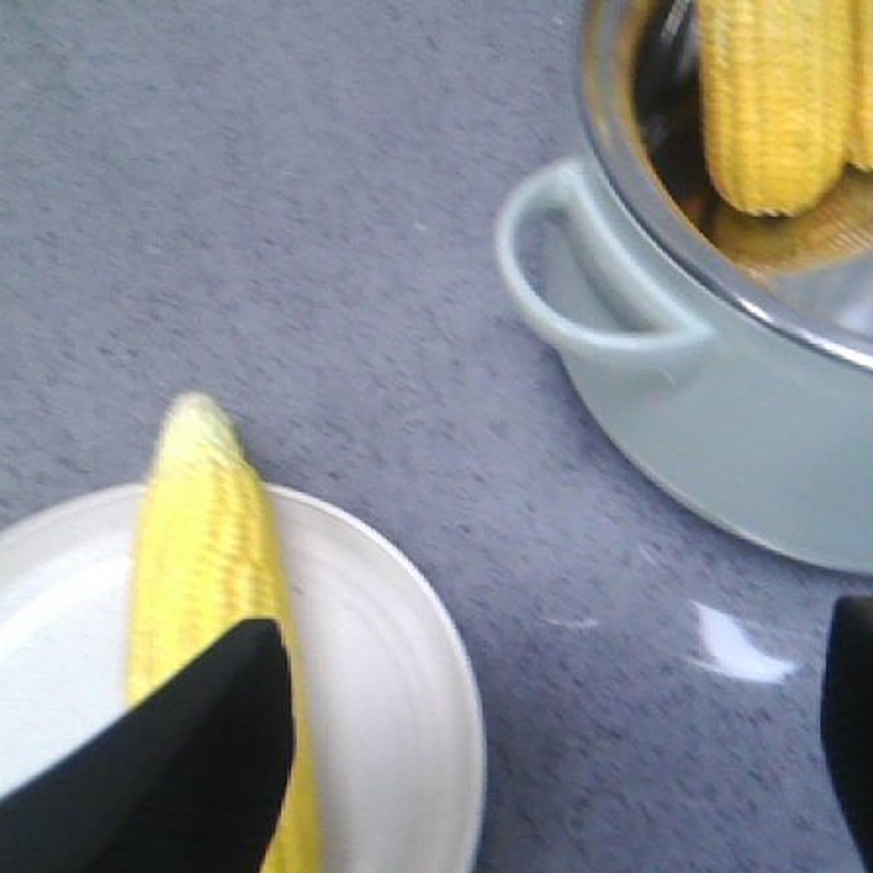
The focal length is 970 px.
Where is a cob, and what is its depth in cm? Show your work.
Location: (776, 57)
Opposite edges: (702, 107), (850, 107)
Size in the image = 850 - 702 = 148 px
Actual size: about 5.2 cm
Distance from the camera = focal length * actual size / size in the image = 970 * 5.2 / 148 = 34.1 cm
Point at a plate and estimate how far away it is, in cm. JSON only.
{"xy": [41, 590], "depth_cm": 32.0}
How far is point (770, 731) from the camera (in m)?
0.32
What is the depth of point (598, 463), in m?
0.37
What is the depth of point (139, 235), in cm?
41.6
